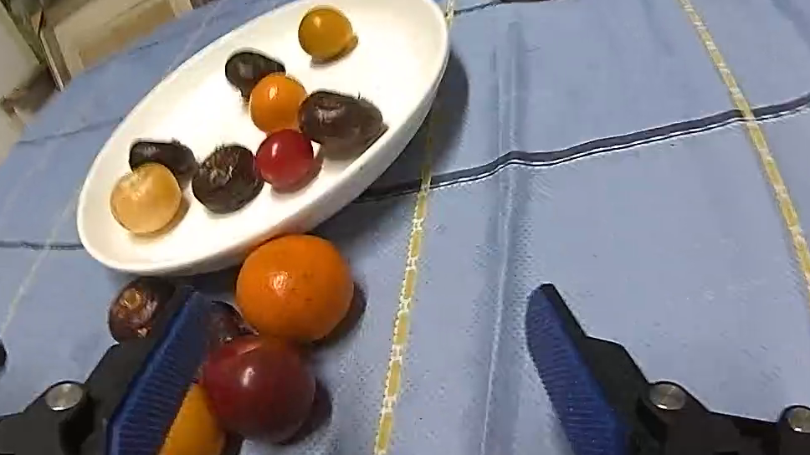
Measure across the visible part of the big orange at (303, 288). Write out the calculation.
Actual size: about 4.5 cm
Endpoints: (238, 272), (352, 301)
Size in the image = sqrt((352 - 238)^2 + (301 - 272)^2) = 118 px
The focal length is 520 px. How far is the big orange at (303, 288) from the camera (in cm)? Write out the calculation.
Depth = focal length * actual size / size in the image = 520 * 4.5 / 118 = 19.8 cm
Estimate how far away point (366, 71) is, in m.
0.327
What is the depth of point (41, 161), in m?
0.509
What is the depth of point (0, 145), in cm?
124.8
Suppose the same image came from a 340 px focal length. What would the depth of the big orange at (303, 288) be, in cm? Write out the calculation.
Depth = focal length * actual size / size in the image = 340 * 4.5 / 118 = 13.0 cm
